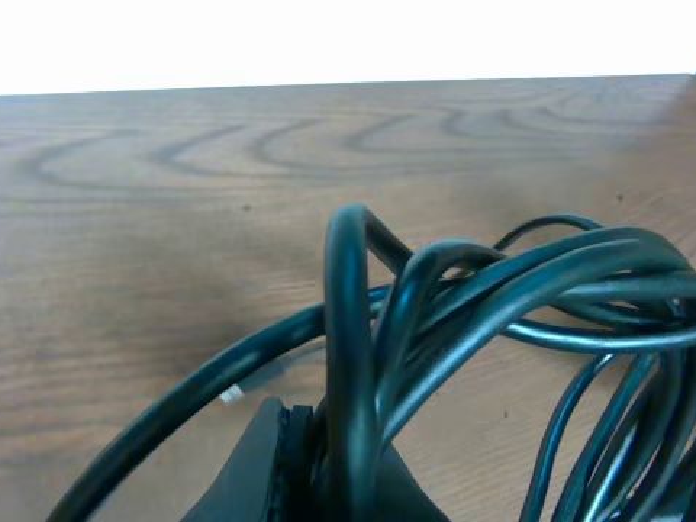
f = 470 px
Q: Tell me the distance between the camera and the point at <167, 444>. Answer in a sentence.
A: From where the picture was taken, the point at <167, 444> is about 11.9 inches away.
Q: What's the depth of the point at <151, 306> in this frame? Answer in a sentence.
A: Measured from the camera, the point at <151, 306> is 13.8 inches away.
Q: Between the point at <358, 25> and the point at <68, 195>, which is further from where the shot was taken? Answer in a sentence.
A: Comparing how far the point at <68, 195> and the point at <358, 25> are from the camera, the farther is the point at <358, 25>.
Q: please estimate depth for the point at <264, 168>
Answer in a sentence.
A: The image puts the point at <264, 168> at a depth of 18.1 inches.
